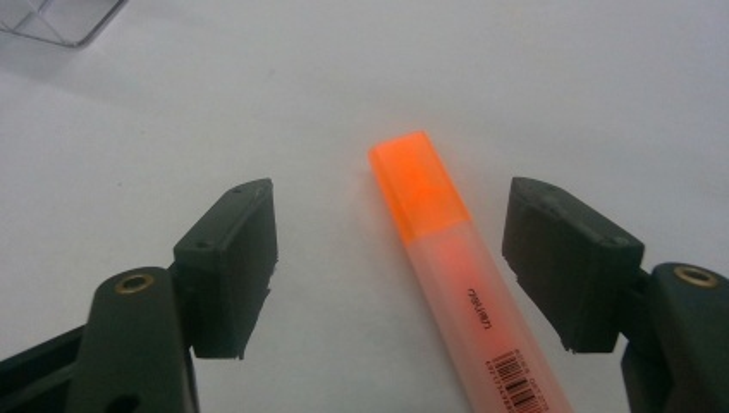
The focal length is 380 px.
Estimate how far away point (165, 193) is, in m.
0.152
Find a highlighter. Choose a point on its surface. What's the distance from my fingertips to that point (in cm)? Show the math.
Where the fingertips would meet: pixel (393, 228), depth: about 11.2 cm
Highlighter: pixel (439, 233), depth: about 12.3 cm
Forward = object depth - fingertip depth = 12.3 - 11.2 = 1.1 cm
Right of the fingertips: about 1.6 cm
Down from the fingertips: about 0.2 cm
Straight-line distance = sqrt(forward^2 + right^2 + down^2) = sqrt(1.1^2 + 1.6^2 + 0.2^2) = 2.0 cm
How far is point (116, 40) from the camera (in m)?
0.193
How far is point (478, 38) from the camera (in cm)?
18.3
